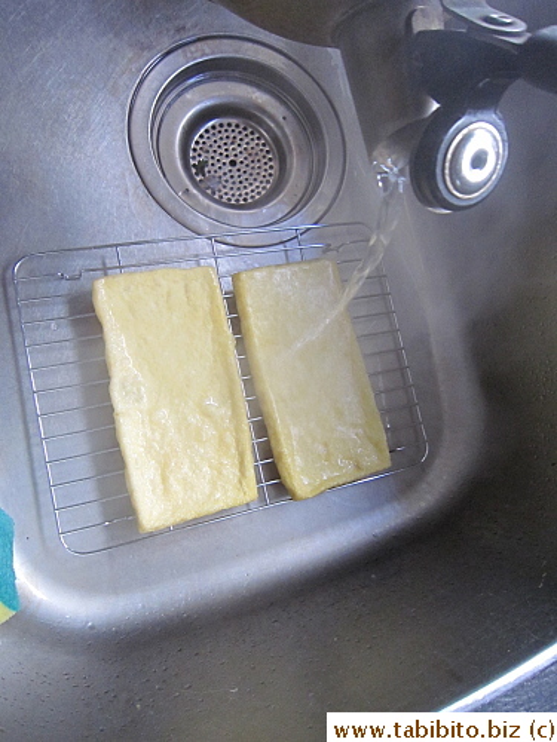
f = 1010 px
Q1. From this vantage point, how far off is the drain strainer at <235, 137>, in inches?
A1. about 25.1 in

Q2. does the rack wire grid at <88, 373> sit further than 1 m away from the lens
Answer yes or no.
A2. no

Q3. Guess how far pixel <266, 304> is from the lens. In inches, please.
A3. about 23.6 in

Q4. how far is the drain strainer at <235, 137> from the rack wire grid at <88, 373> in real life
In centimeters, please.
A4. about 17.7 cm

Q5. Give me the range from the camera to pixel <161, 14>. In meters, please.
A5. about 0.615 m

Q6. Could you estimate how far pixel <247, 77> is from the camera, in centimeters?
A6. about 63.8 cm

